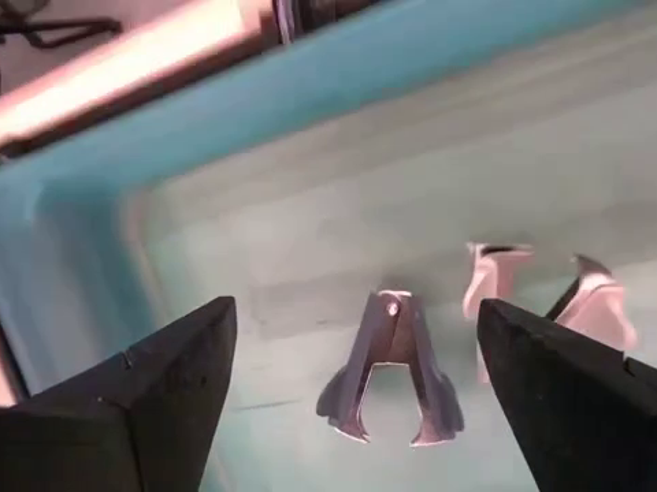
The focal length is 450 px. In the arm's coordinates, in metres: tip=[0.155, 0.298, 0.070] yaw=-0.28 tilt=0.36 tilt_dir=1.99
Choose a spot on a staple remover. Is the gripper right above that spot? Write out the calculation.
Staple remover: at (393, 339)
Spot straight below the gripper: (384, 289)
Offset right in the picture: about 0.004 m
Offset up in the picture: about -0.018 m
Picture right, in the arm's axes = (cos(yaw), sin(yaw)) = (cos(-0.28), sin(-0.28)) = (0.961, -0.276)
Picture up, in the arm's axes = (-sin(yaw), cos(yaw)) = (0.276, 0.961)
Move = offset right * picture right + offset up * picture up = 0.004 * (0.961, -0.276) + (-0.018) * (0.276, 0.961) = (-0.001, -0.018) m
Target = tip + move = (0.155, 0.298) + (-0.001, -0.018) = (0.154, 0.280) m
Length of the move = sqrt((-0.001)^2 + (-0.018)^2) = 0.018 m
Lined up (within 0.02 m)? 0.018 < 0.02, so yes
